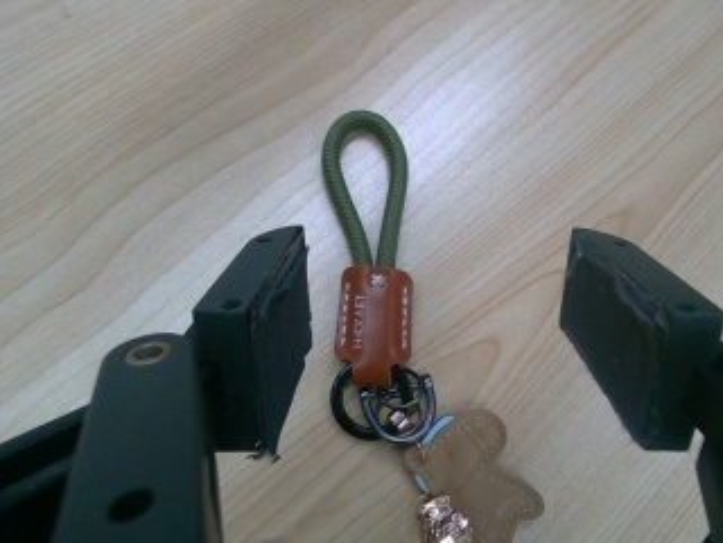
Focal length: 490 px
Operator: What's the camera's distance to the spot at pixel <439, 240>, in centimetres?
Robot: 18.6
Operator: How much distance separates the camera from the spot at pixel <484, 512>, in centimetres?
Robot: 15.6
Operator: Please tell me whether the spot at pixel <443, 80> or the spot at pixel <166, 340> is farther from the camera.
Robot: spot at pixel <443, 80>
